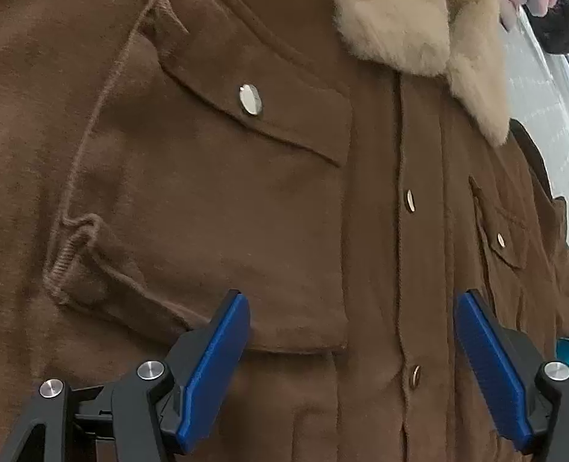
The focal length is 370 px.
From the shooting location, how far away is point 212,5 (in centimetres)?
13.2

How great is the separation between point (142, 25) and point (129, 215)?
0.07 metres

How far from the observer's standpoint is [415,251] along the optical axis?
7.98 inches

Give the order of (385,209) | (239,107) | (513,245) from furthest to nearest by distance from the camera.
(513,245) > (385,209) > (239,107)

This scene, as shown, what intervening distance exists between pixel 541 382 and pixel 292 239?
104 mm

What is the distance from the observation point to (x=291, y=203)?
151 millimetres

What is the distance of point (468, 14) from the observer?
0.879 feet

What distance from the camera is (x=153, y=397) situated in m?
0.07

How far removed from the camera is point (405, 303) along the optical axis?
18.8cm

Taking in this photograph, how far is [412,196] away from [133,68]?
166mm

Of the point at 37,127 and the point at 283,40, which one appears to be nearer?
the point at 37,127

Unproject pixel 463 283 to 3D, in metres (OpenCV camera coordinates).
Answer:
(0.121, 0.038, 0.233)

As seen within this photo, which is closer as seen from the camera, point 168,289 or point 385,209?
point 168,289

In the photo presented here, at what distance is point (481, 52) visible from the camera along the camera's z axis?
0.908 feet

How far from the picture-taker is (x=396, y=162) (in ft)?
0.68

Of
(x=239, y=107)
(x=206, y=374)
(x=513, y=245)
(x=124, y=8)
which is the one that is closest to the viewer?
(x=206, y=374)

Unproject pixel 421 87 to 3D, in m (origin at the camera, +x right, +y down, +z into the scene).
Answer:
(0.099, -0.106, 0.247)

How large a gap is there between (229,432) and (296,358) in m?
0.04

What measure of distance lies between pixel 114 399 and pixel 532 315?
38.5 centimetres

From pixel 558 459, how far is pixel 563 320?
1.571ft

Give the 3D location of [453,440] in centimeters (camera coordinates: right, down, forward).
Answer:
(10.3, 14.1, 19.9)

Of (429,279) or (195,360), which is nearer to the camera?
(195,360)

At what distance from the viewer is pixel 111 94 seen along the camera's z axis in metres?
0.11
